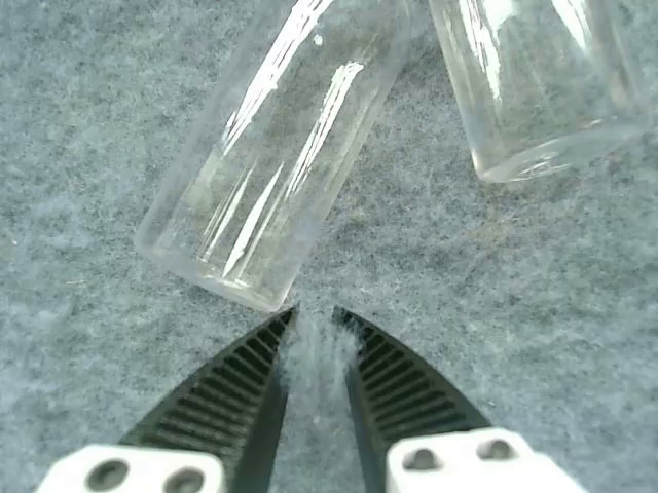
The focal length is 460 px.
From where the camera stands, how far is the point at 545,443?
0.425ft

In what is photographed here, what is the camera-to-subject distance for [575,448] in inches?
5.06

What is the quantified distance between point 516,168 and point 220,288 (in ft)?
0.319

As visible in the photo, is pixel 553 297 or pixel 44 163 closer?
pixel 553 297

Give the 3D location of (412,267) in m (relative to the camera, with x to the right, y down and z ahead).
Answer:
(0.025, 0.007, 0.139)

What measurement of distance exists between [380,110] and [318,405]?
0.301 ft

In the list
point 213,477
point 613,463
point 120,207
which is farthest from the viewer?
point 120,207

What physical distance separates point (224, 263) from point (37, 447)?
0.081m

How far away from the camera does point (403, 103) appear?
146 mm

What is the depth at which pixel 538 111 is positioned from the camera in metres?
0.141

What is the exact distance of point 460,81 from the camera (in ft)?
0.476

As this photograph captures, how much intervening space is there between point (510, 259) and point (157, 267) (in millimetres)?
108

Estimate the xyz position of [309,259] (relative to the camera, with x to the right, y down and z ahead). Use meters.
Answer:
(-0.006, 0.004, 0.143)

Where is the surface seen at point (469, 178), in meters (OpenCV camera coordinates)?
(0.043, -0.020, 0.141)

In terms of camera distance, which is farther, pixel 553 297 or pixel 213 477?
pixel 553 297

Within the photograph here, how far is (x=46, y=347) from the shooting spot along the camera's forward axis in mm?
148

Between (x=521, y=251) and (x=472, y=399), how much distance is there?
1.78 inches

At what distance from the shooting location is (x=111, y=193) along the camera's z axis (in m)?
0.152

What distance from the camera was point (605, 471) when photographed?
0.127 meters

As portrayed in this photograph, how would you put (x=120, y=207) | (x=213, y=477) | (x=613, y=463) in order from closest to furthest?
(x=213, y=477) < (x=613, y=463) < (x=120, y=207)

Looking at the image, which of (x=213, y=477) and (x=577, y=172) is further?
(x=577, y=172)

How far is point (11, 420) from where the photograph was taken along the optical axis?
14.6cm

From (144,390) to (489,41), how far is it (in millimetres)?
152
